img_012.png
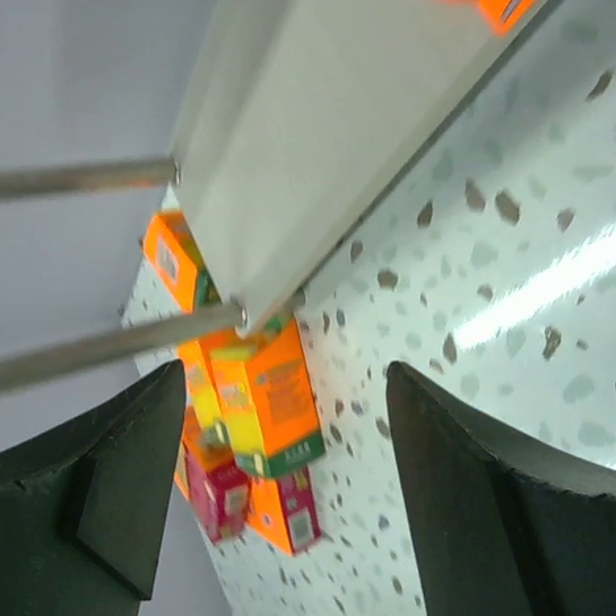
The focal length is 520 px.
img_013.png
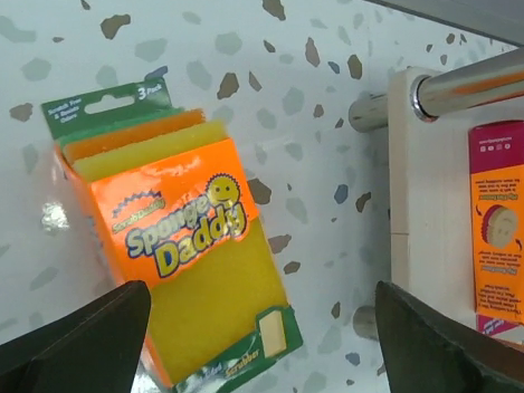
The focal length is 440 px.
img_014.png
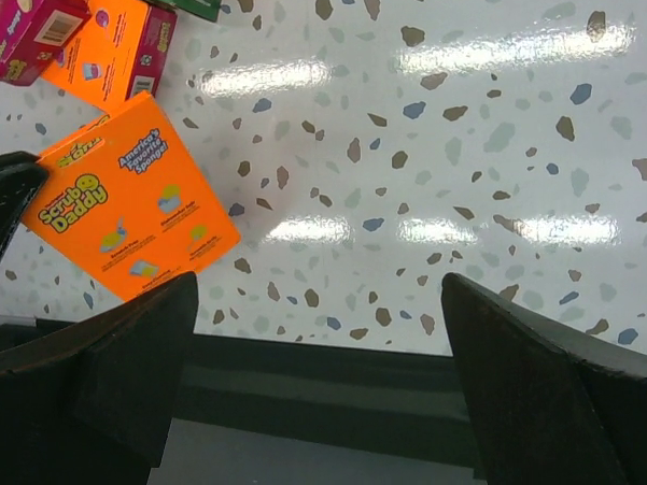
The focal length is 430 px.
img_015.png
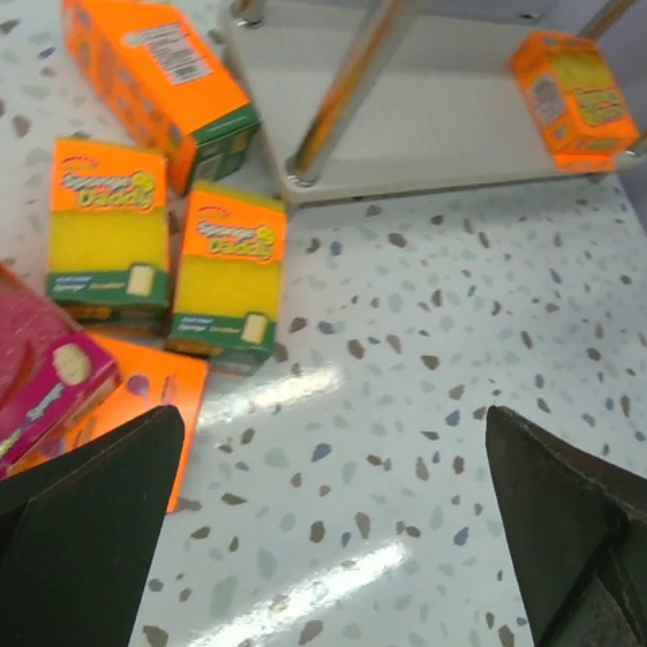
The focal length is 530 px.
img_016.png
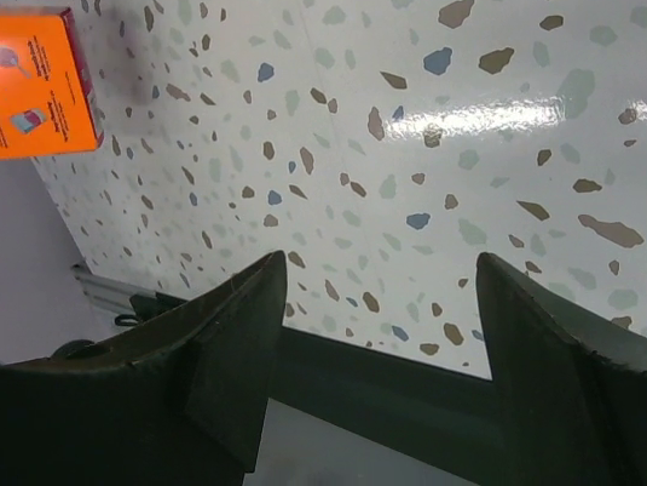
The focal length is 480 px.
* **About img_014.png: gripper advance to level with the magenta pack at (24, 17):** 265 millimeters
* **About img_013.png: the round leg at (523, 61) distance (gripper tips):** 180 millimeters
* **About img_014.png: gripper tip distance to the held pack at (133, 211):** 181 millimeters
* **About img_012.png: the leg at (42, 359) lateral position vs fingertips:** 173 millimeters left
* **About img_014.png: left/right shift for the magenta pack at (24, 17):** 238 millimeters left
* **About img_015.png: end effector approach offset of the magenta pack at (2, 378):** 86 millimeters
